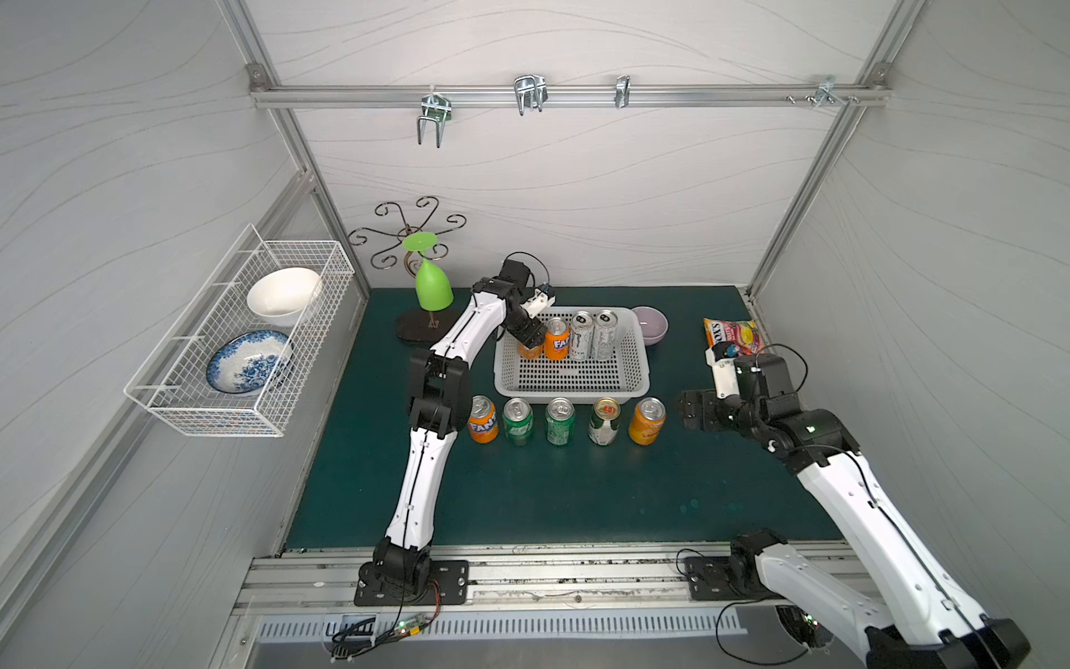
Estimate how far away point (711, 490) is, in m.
0.849
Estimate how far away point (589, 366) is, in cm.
106.6
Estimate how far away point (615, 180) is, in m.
0.997
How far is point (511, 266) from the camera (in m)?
0.876
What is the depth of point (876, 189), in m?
0.838
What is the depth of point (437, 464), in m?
0.660
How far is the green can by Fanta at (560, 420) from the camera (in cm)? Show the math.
True span ≈ 11.7 cm
Edge pixels: (560, 395), (560, 446)
Apparent span = 446 − 395 = 51 px
Focal length ≈ 410 px
Depth = focal length × true span / apparent span = 410 × 11.7 / 51 = 94.1 cm
